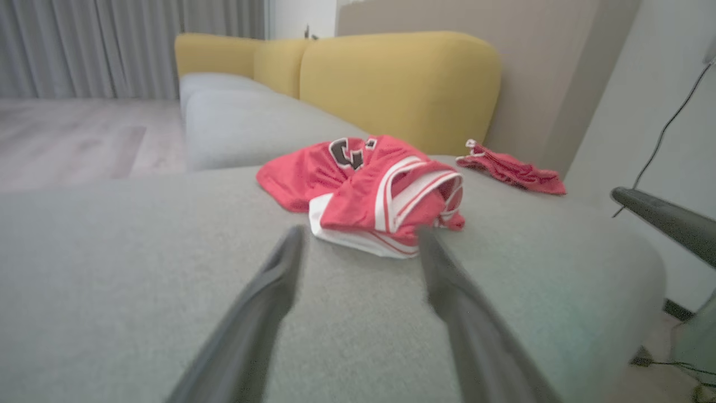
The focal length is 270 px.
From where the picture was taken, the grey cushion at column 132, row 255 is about 228mm away.
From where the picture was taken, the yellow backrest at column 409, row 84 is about 846mm away.
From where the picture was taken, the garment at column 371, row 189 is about 262mm away.
